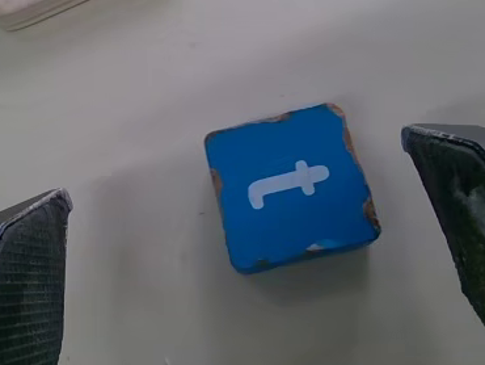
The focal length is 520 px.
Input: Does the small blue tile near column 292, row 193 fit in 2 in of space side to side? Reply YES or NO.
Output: YES
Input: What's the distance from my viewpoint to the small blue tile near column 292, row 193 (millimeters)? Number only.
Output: 101
